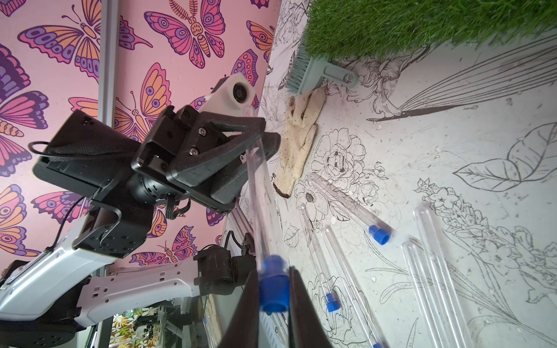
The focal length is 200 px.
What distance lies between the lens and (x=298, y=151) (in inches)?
14.96

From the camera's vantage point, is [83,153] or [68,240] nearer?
[83,153]

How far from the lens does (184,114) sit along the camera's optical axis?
0.18 m

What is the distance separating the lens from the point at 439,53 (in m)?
0.20

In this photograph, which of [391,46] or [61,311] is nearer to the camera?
[391,46]

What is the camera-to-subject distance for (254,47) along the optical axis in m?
0.63

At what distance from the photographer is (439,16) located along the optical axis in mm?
182

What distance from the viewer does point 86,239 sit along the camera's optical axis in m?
0.22

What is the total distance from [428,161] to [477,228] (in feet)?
0.22

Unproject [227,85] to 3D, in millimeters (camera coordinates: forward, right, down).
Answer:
(218, -51, -88)

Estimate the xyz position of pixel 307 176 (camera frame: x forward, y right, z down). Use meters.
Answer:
(0.362, 0.063, 0.010)

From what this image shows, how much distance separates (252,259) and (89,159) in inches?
15.27

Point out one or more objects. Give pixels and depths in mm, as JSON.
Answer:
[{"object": "stubby blue stopper", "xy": [272, 283], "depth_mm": 83}]

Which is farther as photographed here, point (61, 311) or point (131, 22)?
point (131, 22)

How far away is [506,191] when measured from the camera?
15.7cm

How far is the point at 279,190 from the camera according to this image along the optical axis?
0.44 meters

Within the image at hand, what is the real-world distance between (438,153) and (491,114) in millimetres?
47

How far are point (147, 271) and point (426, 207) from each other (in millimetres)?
472
